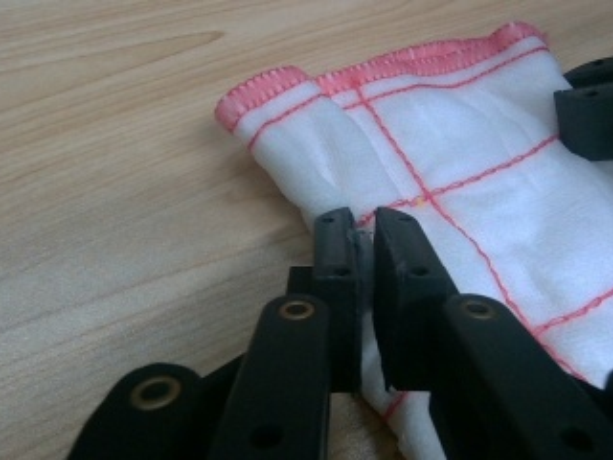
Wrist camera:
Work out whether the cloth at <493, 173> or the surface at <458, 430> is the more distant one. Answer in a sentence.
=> The cloth at <493, 173> is the more distant one.
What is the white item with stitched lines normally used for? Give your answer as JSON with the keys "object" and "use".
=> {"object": "cloth", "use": "wiping or drying things"}
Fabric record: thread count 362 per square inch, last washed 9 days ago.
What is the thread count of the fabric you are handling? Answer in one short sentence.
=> Its thread count is 362 per square inch.
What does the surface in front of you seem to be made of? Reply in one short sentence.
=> It seems to be made of wood or a wood-effect laminate.
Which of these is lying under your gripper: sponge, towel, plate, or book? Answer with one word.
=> Towel
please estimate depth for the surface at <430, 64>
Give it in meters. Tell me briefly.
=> Roughly 0.130m from the viewpoint.
